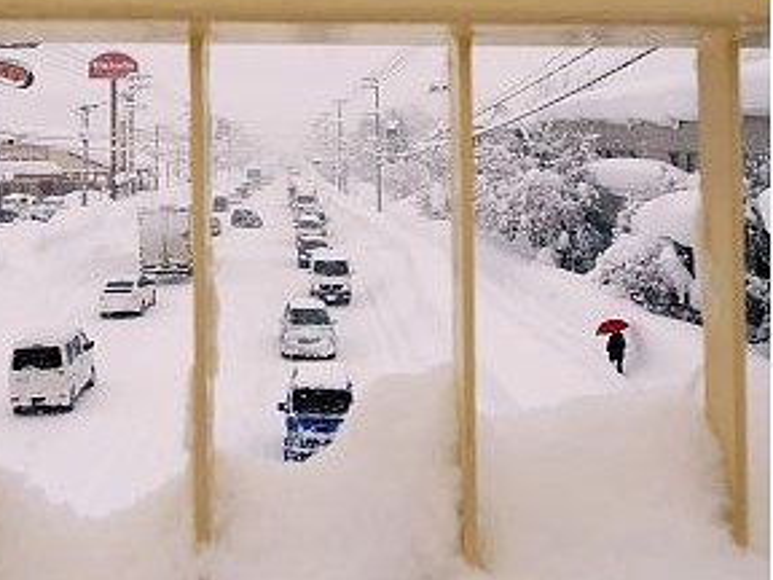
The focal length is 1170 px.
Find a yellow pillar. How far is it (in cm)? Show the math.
Position in the image: (462, 285)
Endpoints: (462, 28), (468, 559)
Apparent size = √((468 − 462)² + (559 − 28)²) = 531 px
True size ≈ 28.0 cm
Depth = focal length × true size ÷ apparent size = 1170 × 28.0 ÷ 531 = 61.7 cm
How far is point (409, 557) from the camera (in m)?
0.617
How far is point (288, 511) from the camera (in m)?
0.624
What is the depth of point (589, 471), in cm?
63.1
